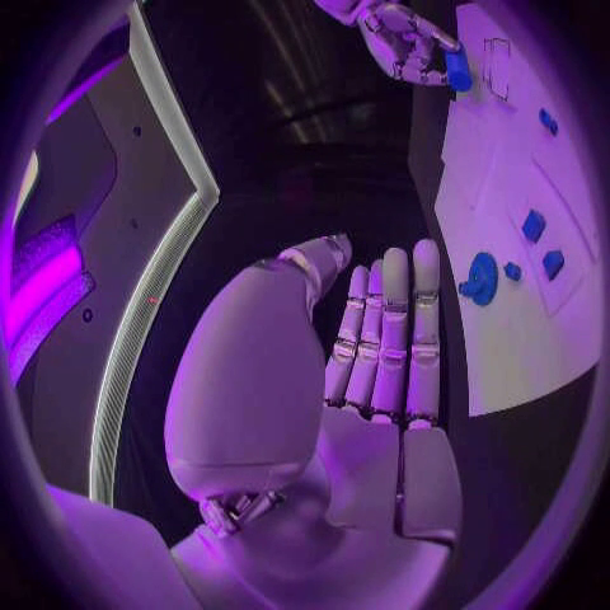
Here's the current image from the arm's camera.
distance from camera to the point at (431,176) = 0.324 metres
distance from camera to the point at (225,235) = 1.177 metres
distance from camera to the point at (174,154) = 1.097 metres
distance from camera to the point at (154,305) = 1.073 metres
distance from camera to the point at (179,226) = 1.230 metres
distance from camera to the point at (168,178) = 1.104 metres
